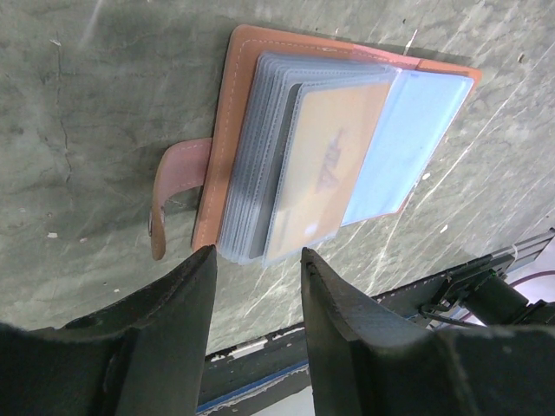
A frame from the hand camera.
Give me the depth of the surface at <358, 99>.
About 15.7 cm.
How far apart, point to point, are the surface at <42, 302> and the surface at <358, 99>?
About 15.5 cm.
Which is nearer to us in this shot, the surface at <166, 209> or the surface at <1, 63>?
The surface at <1, 63>.
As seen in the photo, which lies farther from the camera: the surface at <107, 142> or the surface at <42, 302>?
The surface at <42, 302>.
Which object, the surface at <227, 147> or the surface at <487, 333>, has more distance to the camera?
The surface at <227, 147>.
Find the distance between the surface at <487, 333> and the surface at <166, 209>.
About 14.0 cm.
